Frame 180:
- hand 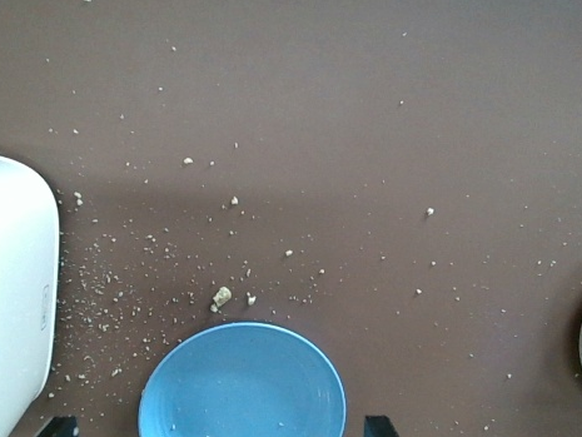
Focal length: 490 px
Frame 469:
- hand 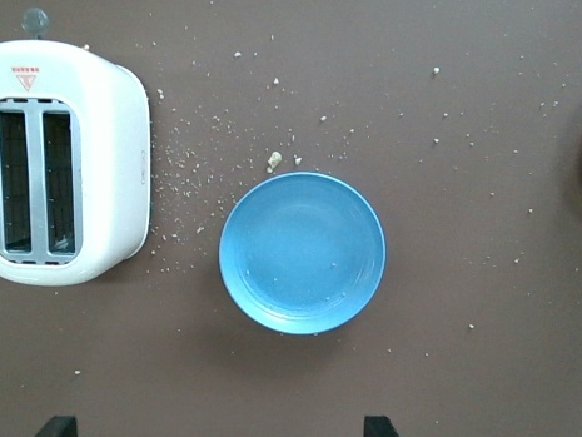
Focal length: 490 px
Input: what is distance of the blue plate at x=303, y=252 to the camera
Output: 59.4 cm.
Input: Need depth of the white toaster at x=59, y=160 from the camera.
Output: Its depth is about 43.5 cm.
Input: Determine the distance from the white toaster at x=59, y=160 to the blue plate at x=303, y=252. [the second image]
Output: Looks like 29.4 cm.
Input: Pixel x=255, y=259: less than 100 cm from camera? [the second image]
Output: yes
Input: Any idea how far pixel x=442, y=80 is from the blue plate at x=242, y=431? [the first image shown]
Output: It comes to 38.2 cm.
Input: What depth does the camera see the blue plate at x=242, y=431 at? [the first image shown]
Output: Estimated at 47.0 cm.
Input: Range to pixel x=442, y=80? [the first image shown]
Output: 45.2 cm.
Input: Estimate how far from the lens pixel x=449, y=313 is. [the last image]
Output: Approximately 61.9 cm.
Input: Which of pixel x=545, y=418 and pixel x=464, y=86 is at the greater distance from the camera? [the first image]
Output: Pixel x=545, y=418 is deeper.
